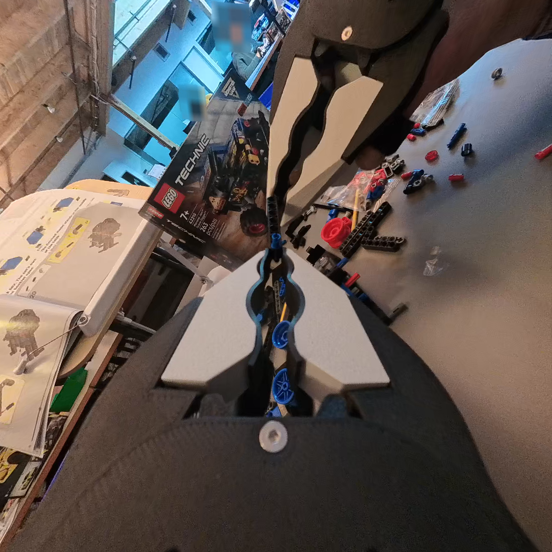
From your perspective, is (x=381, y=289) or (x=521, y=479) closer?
(x=521, y=479)

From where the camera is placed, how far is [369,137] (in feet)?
0.435

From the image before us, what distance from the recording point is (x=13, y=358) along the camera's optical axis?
0.291m

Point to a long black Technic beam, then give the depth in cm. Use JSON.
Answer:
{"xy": [272, 215], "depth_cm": 15.2}

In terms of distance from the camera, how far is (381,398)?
6.0 cm

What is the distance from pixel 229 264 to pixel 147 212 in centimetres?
14.1

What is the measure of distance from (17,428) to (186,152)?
15.76 inches

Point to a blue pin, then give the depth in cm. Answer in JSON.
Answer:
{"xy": [276, 240], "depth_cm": 13.4}

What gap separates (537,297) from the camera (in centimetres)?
13.3

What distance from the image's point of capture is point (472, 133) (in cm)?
21.5

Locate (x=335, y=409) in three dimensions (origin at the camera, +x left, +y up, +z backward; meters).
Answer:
(-0.015, -0.033, -0.057)

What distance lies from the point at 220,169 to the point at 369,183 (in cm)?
21.0

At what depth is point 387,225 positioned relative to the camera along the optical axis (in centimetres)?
23.8

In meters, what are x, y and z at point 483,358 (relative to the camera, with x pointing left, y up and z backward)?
(-0.124, -0.049, -0.138)

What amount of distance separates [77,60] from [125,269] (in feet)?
22.150

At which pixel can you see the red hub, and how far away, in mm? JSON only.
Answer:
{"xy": [336, 231], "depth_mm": 273}

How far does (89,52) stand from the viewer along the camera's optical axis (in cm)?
433.9

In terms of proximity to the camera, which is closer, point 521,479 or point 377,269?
point 521,479

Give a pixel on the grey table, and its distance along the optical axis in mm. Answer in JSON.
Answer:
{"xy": [477, 298], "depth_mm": 154}

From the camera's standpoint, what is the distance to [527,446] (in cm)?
11.2

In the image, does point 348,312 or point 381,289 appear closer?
point 348,312

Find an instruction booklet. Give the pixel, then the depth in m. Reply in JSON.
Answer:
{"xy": [59, 254], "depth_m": 0.364}
